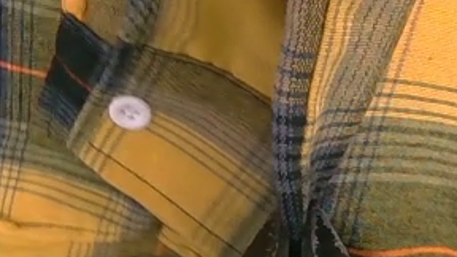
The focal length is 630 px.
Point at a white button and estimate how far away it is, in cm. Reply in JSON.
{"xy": [126, 110], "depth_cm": 19.9}
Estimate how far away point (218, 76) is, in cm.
19.4
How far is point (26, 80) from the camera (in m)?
0.223
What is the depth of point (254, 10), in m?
0.182
